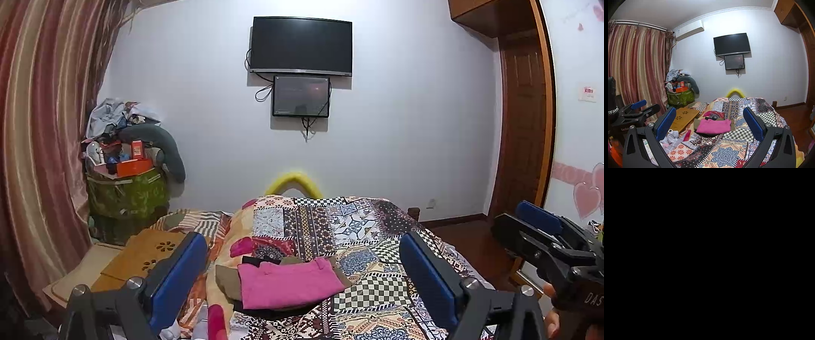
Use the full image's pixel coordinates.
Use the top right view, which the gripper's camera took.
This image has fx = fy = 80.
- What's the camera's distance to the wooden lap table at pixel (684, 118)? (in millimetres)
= 818
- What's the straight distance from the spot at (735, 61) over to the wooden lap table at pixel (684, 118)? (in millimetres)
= 1319
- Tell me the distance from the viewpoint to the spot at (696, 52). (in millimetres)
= 1812
